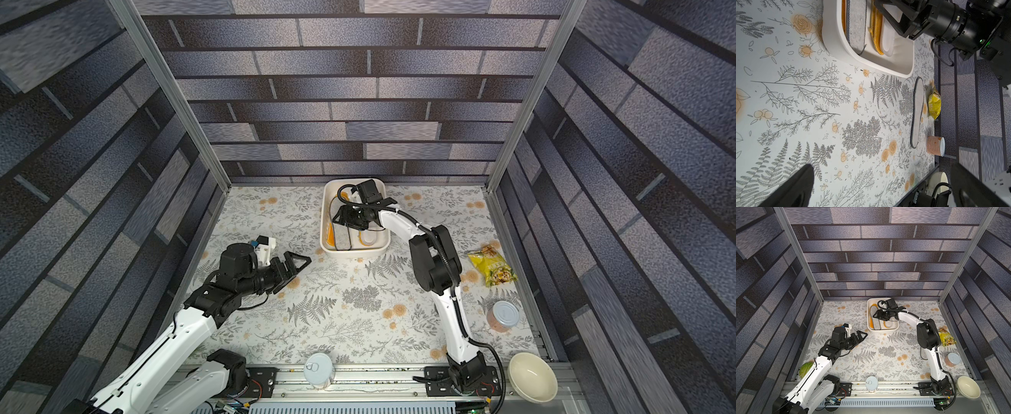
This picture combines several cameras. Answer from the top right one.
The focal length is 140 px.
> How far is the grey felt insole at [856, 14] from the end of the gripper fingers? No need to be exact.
about 300mm
